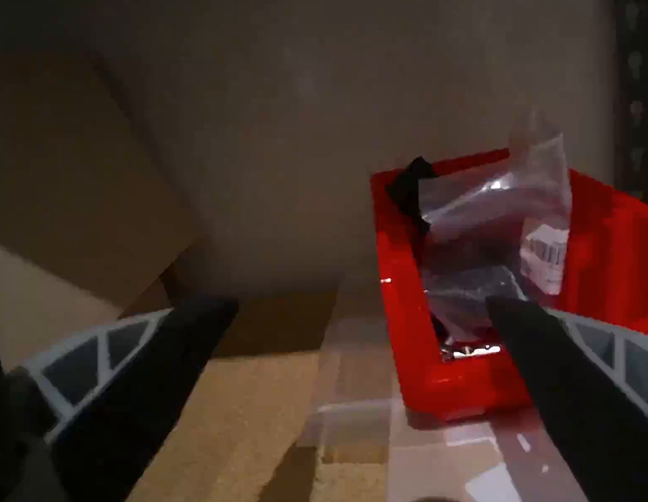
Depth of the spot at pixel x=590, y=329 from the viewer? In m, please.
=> About 0.081 metres from the camera.
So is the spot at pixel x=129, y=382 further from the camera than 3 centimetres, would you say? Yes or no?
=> Yes.
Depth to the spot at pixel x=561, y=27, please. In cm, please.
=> Somewhere near 26.5 centimetres.
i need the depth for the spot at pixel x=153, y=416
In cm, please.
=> Maybe 8.3 centimetres.
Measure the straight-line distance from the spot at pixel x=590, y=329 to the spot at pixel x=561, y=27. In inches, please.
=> 11.4 inches
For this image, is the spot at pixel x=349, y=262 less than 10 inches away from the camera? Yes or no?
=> No.
